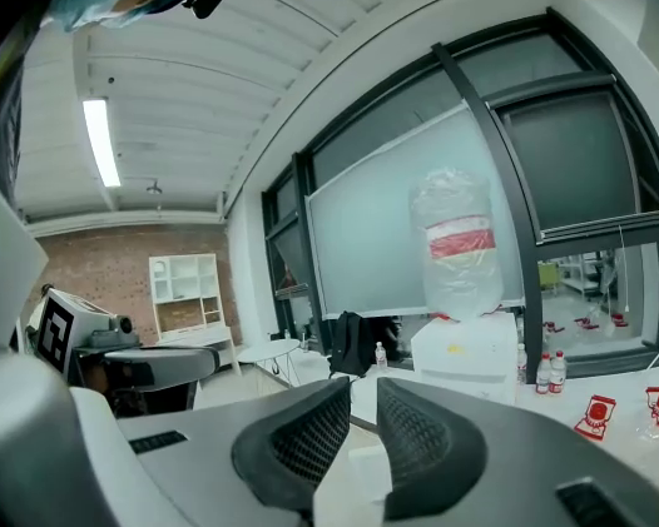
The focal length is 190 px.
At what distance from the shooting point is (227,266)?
138.61 inches

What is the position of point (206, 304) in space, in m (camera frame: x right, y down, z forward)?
(-2.198, 0.678, 3.076)

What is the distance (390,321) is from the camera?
146.6 centimetres

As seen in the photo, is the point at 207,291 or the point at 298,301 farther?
the point at 207,291

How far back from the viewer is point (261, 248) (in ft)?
9.433

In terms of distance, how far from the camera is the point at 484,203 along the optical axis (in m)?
0.434

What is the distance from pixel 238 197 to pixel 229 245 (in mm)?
972

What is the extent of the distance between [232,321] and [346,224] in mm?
2916

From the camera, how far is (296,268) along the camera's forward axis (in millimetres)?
2400

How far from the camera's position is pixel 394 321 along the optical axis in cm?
143.3

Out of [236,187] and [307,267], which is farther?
[236,187]

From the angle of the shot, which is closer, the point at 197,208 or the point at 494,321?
the point at 494,321

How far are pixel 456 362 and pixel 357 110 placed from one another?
7.085 ft

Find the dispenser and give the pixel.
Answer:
[467, 343]

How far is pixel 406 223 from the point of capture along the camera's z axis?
127.8 cm

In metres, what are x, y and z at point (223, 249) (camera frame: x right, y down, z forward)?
(-2.060, -0.292, 3.547)

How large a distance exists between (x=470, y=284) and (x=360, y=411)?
1275 mm

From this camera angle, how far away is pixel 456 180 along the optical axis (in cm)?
45.6
